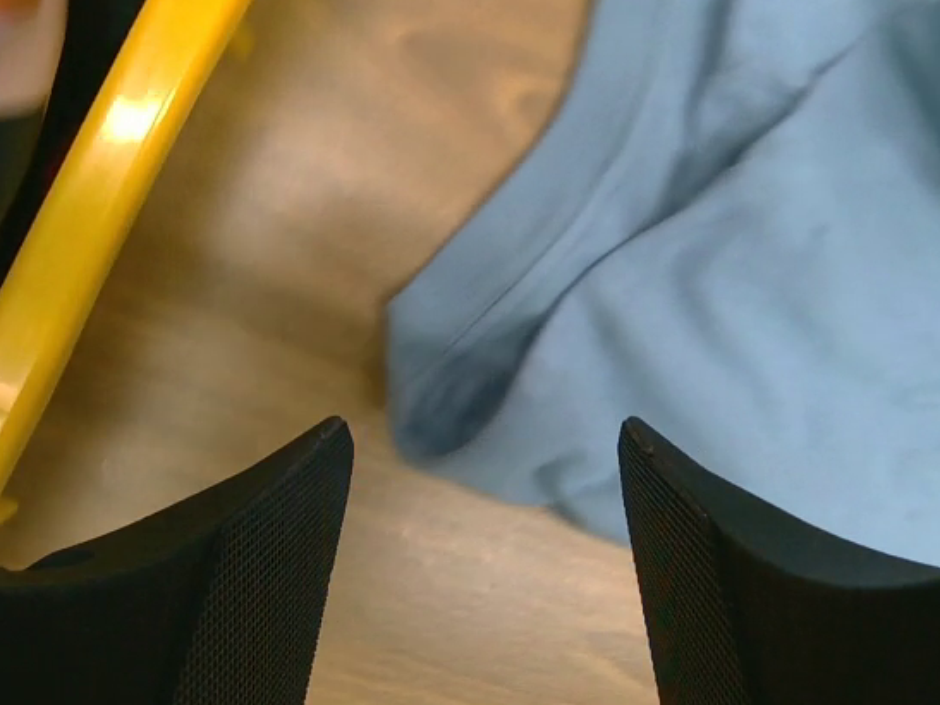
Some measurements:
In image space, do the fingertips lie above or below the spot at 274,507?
Above.
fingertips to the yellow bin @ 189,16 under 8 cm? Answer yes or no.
No.
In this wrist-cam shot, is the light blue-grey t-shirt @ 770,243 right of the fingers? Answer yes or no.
Yes.
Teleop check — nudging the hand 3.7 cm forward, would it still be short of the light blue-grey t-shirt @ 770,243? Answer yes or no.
Yes.
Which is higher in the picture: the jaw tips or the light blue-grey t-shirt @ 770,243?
The light blue-grey t-shirt @ 770,243.
